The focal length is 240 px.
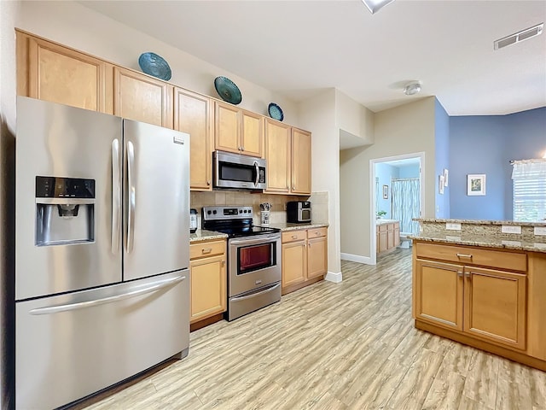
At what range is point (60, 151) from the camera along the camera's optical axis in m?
1.34

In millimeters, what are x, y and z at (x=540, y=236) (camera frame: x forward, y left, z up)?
(1901, -2128, -248)

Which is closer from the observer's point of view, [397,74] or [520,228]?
[520,228]

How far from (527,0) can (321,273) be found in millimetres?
3547

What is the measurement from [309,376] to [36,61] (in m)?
2.97

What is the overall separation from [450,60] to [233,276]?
11.8 ft

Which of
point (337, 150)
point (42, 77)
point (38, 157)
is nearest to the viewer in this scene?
point (38, 157)

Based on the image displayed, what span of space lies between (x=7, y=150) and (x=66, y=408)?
157cm

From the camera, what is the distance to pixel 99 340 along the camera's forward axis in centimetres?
146

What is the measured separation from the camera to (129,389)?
1593mm

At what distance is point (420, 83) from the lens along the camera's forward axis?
3.45 meters

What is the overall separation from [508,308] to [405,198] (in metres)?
5.68

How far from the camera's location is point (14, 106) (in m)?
1.56

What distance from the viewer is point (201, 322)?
2379mm

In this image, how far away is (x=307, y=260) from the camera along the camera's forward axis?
11.4ft

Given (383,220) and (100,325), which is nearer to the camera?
(100,325)

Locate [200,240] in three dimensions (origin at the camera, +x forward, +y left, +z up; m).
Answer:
(2.24, 0.68, -0.33)

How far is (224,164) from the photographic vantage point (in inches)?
110

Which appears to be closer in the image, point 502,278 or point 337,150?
point 502,278

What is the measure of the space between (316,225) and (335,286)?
95cm

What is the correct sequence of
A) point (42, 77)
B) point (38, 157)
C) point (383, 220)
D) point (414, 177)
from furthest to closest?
point (414, 177) → point (383, 220) → point (42, 77) → point (38, 157)

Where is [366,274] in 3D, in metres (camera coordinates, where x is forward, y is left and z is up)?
(4.12, -1.61, -1.20)

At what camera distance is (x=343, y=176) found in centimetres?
514
